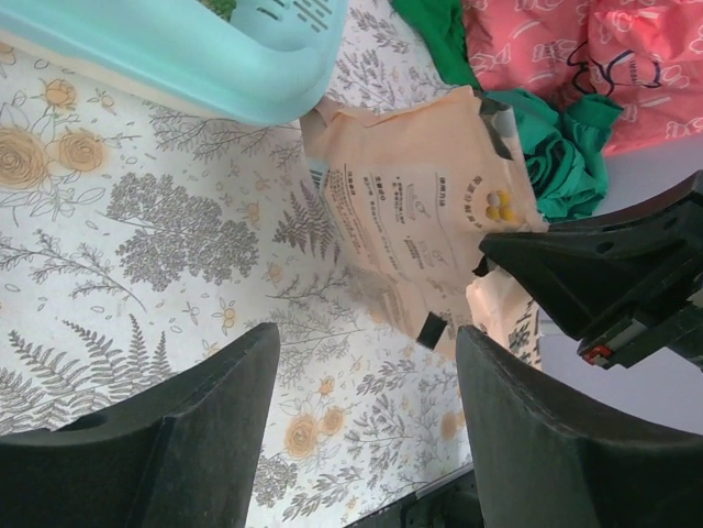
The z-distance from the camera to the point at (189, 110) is 0.369 meters.
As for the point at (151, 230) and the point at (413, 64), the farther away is the point at (413, 64).
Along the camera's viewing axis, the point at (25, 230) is 0.311 meters out.
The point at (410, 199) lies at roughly 0.310 meters from the camera.
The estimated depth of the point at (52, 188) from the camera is 0.323 meters.
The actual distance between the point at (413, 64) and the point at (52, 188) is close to 0.459 meters.
